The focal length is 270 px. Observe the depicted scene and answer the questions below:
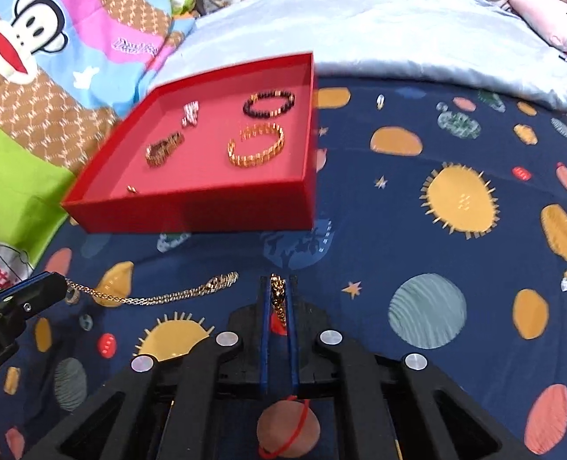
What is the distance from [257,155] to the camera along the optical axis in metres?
0.243

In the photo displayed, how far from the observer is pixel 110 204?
7.53 inches

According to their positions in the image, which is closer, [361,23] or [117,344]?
[117,344]

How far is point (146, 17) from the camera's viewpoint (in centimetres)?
44.8

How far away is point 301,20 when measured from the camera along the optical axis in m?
0.452

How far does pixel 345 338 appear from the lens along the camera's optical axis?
7.9 centimetres

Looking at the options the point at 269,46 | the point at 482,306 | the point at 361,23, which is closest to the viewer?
the point at 482,306

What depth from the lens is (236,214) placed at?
0.184 meters

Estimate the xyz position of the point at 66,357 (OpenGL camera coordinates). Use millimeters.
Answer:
(-183, -111, -159)

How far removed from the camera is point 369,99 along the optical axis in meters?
0.282

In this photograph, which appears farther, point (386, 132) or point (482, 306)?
point (386, 132)

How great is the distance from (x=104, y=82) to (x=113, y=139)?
0.211 meters

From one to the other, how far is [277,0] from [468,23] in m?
0.612

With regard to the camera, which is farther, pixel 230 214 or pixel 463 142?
pixel 463 142

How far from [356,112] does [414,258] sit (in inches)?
7.08

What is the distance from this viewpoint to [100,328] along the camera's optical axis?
0.174 meters

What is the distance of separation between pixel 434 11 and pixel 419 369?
2.734 ft

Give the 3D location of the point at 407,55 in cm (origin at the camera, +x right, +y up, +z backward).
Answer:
(16.7, 23.0, -28.2)

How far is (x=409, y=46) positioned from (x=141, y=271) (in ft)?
1.436

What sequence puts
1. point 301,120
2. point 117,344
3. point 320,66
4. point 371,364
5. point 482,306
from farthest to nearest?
1. point 320,66
2. point 301,120
3. point 117,344
4. point 482,306
5. point 371,364

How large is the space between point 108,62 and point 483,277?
64.3 centimetres

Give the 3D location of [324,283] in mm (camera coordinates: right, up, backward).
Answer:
(26, -34, -168)

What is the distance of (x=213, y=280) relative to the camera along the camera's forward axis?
0.185 m
